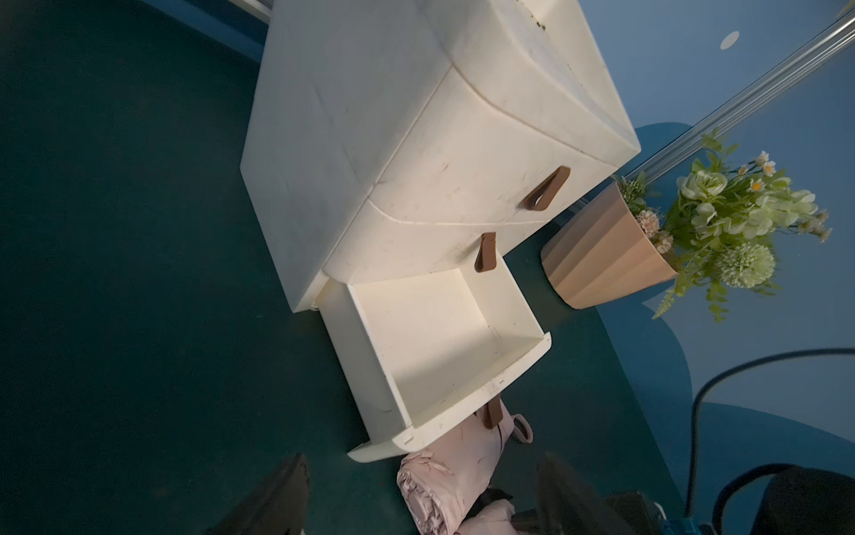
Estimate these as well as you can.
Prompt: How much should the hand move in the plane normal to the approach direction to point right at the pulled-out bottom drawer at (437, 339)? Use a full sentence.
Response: The sideways and vertical offset from the gripper's axis to the pulled-out bottom drawer at (437, 339) is 1.7 centimeters to the right and 11.9 centimeters down.

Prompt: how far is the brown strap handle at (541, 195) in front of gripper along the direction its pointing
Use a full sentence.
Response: The approach-axis offset between the TCP and the brown strap handle at (541, 195) is 17.0 centimeters.

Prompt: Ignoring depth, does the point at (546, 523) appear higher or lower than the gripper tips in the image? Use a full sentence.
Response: The point at (546, 523) is lower in the image.

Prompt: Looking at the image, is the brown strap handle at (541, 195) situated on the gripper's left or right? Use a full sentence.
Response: Measured against the claw, the brown strap handle at (541, 195) lies right.

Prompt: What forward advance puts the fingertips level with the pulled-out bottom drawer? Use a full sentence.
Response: The gripper's remaining advance to be level with the pulled-out bottom drawer is 21.9 centimeters.

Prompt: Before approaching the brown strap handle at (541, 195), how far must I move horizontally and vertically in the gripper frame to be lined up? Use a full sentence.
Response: In the gripper's own frame, pointing the fingers straight at the brown strap handle at (541, 195) calls for a shift of 9.1 centimeters to the right and 4.2 centimeters up.

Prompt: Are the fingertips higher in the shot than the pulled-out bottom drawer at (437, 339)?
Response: No.

